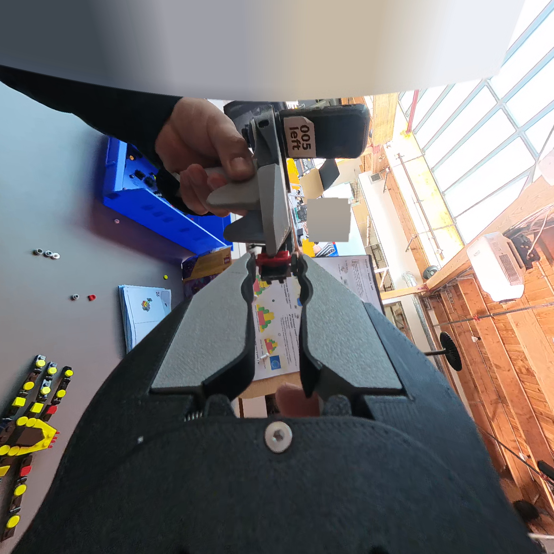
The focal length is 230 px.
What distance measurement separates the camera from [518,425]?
4.11 metres

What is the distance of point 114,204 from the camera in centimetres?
41.0

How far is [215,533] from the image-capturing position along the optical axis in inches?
1.49

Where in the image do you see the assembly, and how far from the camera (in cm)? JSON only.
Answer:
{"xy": [271, 260], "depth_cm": 14.3}

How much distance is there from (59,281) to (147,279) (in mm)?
149

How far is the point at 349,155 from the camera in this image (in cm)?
23.3

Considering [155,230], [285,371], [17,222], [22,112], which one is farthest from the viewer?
[285,371]

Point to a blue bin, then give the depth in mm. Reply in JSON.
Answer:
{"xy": [155, 204], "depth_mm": 412}

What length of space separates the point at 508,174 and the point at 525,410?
14.200 ft

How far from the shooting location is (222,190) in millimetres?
177

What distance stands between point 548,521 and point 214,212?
7.80 meters

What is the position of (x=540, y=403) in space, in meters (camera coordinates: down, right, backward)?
(2.095, 4.355, -3.840)

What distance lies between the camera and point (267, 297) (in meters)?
0.60

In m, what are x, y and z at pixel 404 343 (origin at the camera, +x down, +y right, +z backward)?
(0.022, 0.042, -0.077)

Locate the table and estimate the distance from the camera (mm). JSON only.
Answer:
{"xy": [45, 314], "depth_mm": 296}

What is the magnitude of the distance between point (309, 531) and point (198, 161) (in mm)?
250

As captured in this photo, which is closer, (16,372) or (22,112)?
(16,372)

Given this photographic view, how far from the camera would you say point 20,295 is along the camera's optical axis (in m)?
0.28

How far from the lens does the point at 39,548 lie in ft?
0.13

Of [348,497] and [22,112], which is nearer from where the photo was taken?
[348,497]
